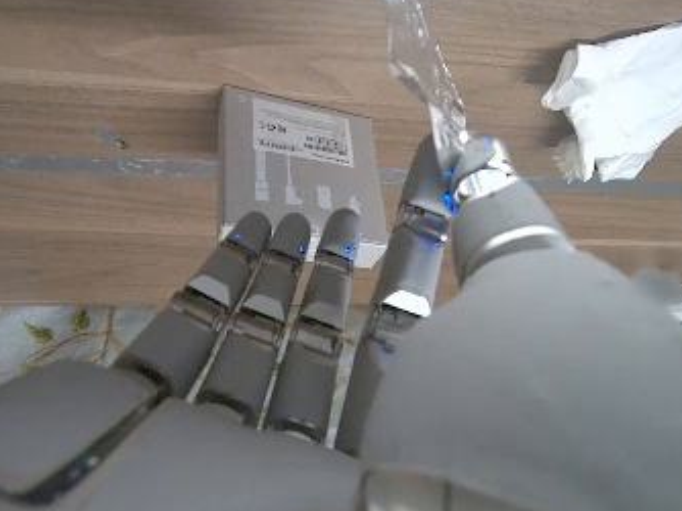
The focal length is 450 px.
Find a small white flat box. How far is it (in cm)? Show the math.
Position in the image: (303, 164)
Edges: (217, 160), (382, 195)
Size in the image = sqrt((382 - 217)**2 + (195 - 160)**2) = 169 px
True size ~ 11.1 cm
Distance = focal length * true size / size in the image = 450 * 11.1 / 169 = 29.6 cm
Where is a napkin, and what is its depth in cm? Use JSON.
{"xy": [656, 80], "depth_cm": 31.2}
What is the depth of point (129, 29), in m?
0.261
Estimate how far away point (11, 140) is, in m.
0.327
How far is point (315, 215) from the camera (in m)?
0.284
